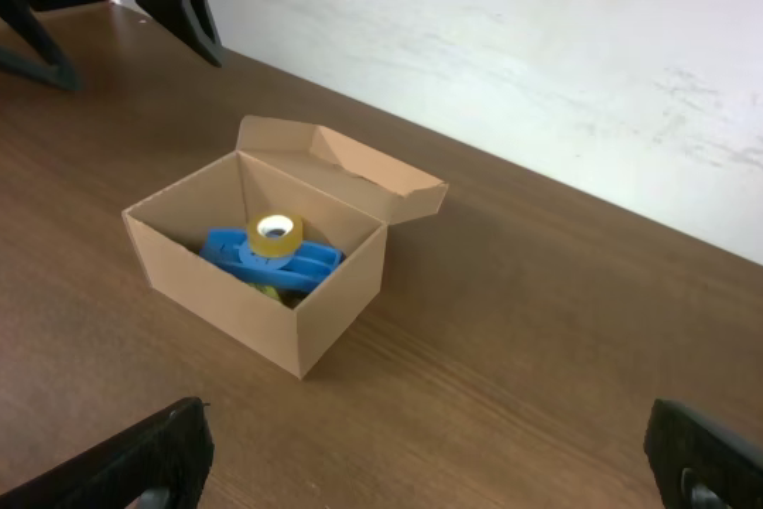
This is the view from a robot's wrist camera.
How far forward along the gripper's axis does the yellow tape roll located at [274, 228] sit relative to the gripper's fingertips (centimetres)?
Roughly 37.3 centimetres ahead of the tips.
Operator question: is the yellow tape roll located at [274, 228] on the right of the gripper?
No
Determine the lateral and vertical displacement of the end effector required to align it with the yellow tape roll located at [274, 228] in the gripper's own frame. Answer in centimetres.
Shift 16.7 centimetres to the left and 10.4 centimetres down.
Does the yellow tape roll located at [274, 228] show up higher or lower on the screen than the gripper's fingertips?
In the photo, the yellow tape roll located at [274, 228] appears higher than the gripper's fingertips.
